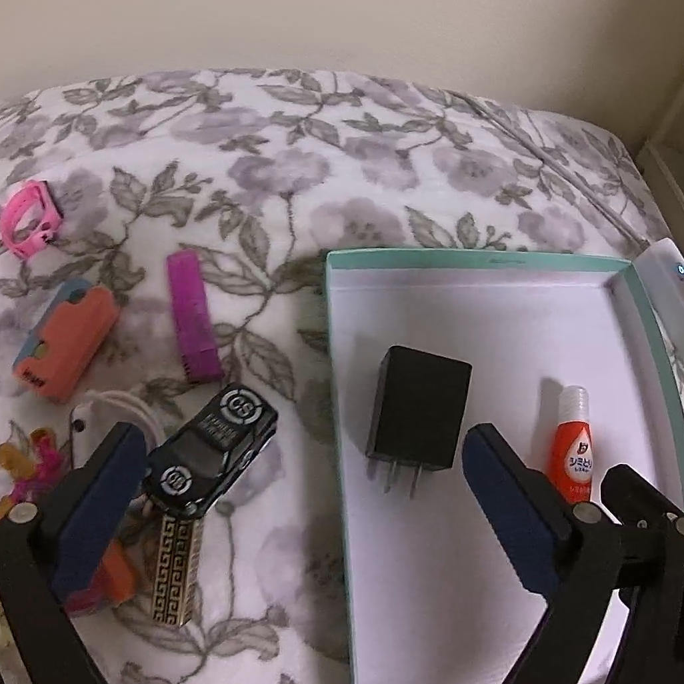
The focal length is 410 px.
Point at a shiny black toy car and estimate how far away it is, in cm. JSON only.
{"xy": [211, 451], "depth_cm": 15.6}
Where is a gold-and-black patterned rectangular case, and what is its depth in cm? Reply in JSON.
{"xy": [174, 573], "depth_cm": 14.6}
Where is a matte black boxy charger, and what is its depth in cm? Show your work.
Location: (417, 411)
Edge pixels: (405, 468), (429, 353)
Apparent size = √((429 − 405)² + (468 − 353)²) = 117 px
Real size ≈ 5.4 cm
Depth = focal length × real size ÷ apparent size = 410 × 5.4 ÷ 117 = 18.9 cm
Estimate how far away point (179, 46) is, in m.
0.336
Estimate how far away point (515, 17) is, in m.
0.291
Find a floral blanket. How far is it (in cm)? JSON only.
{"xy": [237, 177], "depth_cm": 27.6}
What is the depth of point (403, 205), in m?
0.271
